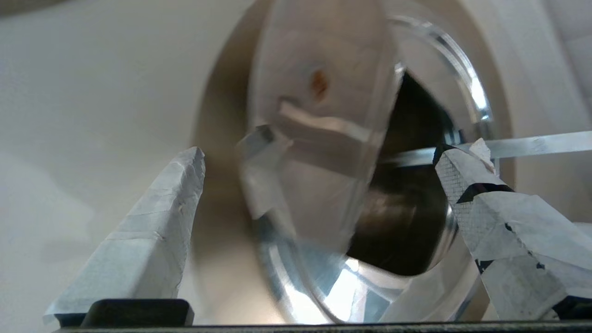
The distance between the lens and pixel 226,30 is 15.5 cm.
Along the camera's viewing axis, pixel 501,73 is 27.7 cm out.
Comparing pixel 486,41 with pixel 98,229, the nearer to the camera is pixel 98,229.
When pixel 244,35 and pixel 79,260 are compared by camera distance, the farther is pixel 244,35.
Pixel 224,27 has a depth from the camera of 15.4 cm.
Going straight from pixel 226,30 to pixel 486,41 covers 23.1 cm.
The straight-line distance between pixel 98,229 and pixel 501,73 is 33.6 cm.
